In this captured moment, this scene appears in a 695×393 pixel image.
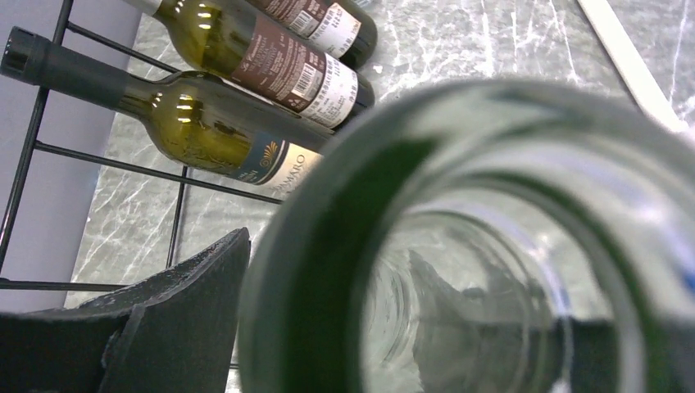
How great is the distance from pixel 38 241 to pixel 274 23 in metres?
0.342

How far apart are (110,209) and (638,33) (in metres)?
0.721

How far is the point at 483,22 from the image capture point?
47.8 centimetres

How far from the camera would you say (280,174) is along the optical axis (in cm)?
30.1

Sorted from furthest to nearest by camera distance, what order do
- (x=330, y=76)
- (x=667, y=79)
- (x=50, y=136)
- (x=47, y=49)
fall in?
(x=667, y=79)
(x=50, y=136)
(x=330, y=76)
(x=47, y=49)

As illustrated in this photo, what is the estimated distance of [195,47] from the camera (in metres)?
0.278

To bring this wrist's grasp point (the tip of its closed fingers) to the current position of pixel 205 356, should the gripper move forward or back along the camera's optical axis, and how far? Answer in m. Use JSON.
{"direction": "back", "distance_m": 0.049}

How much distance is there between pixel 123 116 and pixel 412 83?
370 mm

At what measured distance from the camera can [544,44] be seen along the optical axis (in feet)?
1.547

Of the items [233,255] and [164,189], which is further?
[164,189]

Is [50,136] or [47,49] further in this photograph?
[50,136]

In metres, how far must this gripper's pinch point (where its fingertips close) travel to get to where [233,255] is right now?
0.043

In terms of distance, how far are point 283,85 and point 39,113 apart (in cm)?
17.5

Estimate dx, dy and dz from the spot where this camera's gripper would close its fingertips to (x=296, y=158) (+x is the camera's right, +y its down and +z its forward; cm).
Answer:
(-3.7, -5.2, 15.3)

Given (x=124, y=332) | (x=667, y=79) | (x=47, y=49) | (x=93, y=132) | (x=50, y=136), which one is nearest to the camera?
(x=124, y=332)

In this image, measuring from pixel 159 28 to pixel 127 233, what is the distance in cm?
27.7

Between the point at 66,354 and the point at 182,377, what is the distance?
0.041m

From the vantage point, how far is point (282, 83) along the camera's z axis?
0.315 metres

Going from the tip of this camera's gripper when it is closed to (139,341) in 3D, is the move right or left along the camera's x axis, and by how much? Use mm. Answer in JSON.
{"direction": "left", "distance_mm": 34}

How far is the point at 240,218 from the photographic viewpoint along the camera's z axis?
1.357 feet

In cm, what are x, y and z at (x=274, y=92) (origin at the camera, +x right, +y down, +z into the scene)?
(-6.5, -9.7, 32.0)

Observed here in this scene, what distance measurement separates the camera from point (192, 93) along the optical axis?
255mm

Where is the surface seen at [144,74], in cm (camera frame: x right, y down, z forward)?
(-26.2, -16.1, 45.5)

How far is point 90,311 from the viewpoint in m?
0.069

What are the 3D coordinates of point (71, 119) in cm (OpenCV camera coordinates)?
(-31.6, -9.1, 40.3)

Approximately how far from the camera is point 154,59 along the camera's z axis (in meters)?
0.459
